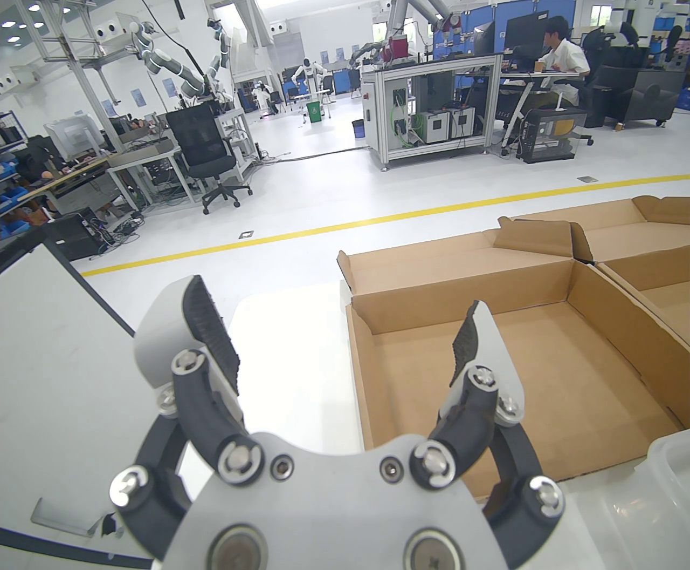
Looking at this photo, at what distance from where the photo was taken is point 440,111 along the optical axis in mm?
2640

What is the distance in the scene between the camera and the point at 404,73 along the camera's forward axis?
235.4cm

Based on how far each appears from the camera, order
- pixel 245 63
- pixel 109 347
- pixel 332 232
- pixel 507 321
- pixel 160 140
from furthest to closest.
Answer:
pixel 245 63 > pixel 160 140 > pixel 332 232 > pixel 109 347 > pixel 507 321

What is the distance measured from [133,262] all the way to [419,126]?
3251mm

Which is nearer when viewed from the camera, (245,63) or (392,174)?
(392,174)

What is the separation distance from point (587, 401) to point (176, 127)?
11.709ft

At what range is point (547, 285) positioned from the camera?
0.347 metres

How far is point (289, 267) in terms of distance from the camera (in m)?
1.791

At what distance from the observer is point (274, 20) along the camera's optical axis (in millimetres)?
4999

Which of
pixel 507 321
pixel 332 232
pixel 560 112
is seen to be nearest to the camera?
pixel 507 321

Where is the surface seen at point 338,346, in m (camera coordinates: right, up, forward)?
(0.004, -0.085, 0.379)

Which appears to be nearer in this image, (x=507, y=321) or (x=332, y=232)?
(x=507, y=321)

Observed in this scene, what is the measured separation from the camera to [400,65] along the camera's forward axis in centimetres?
241.5

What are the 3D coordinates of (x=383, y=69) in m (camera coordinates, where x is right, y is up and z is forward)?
(0.454, 2.080, 2.357)

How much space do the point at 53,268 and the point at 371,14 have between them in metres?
6.944

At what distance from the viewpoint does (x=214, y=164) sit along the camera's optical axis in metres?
2.681

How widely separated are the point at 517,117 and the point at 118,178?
4.625 metres

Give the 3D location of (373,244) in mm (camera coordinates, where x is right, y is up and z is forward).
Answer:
(271, 315, 1835)

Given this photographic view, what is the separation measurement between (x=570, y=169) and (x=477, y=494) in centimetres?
312.7

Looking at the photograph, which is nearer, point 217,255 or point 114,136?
point 217,255

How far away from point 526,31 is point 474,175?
54.33 inches

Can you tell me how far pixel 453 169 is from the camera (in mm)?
2588

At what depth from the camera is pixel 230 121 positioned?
3.536 metres
